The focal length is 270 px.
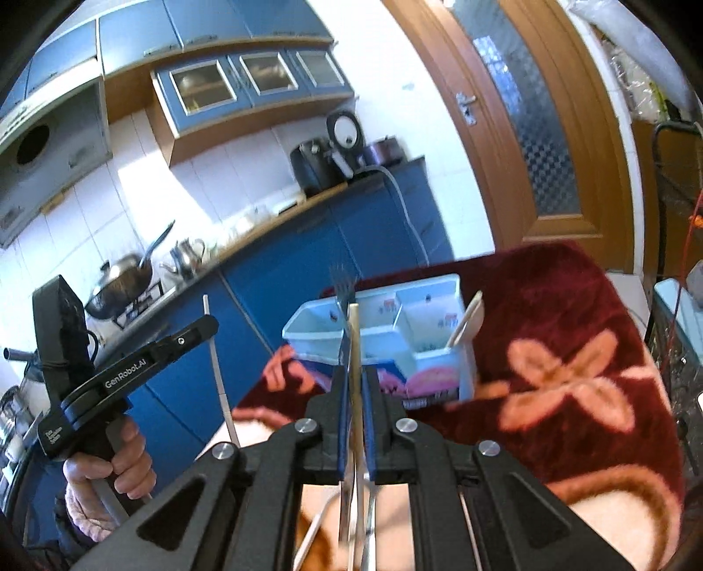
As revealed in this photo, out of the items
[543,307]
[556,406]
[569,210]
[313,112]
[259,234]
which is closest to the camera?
[556,406]

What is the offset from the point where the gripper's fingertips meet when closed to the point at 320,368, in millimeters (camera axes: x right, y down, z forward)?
(-34, 29, 141)

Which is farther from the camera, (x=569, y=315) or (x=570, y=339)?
(x=569, y=315)

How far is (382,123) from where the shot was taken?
4.404 feet

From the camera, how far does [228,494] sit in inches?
2.15

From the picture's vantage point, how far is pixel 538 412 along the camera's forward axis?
186mm

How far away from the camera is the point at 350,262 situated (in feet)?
3.435

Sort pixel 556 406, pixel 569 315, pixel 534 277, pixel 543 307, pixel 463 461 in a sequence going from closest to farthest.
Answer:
pixel 463 461 < pixel 556 406 < pixel 569 315 < pixel 543 307 < pixel 534 277

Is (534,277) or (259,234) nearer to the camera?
(534,277)

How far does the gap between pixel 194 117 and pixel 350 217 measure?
0.792m

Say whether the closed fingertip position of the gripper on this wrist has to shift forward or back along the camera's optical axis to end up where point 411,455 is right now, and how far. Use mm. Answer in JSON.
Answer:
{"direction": "back", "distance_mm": 57}

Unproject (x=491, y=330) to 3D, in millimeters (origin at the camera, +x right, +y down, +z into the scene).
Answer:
(175, 33, 307)

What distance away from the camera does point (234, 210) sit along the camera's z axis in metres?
1.194

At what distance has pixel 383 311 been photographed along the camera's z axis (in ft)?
0.949

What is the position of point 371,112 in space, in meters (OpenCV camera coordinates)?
(0.113, -1.165, 1.325)

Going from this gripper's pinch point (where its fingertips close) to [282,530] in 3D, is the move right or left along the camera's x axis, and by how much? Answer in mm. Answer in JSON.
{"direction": "left", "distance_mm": 16}

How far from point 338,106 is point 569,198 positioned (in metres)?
1.458

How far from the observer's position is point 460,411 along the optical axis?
235mm

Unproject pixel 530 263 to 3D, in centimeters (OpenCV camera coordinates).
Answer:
(29.7, -6.9, 37.7)

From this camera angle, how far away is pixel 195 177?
1041 millimetres

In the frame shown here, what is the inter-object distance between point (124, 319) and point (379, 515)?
0.993 metres

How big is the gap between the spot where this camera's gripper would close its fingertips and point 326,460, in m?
0.060

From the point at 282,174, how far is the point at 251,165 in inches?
7.69

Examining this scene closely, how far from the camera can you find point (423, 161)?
135.4cm

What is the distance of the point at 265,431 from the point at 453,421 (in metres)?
0.244

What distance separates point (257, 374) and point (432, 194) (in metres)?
1.324
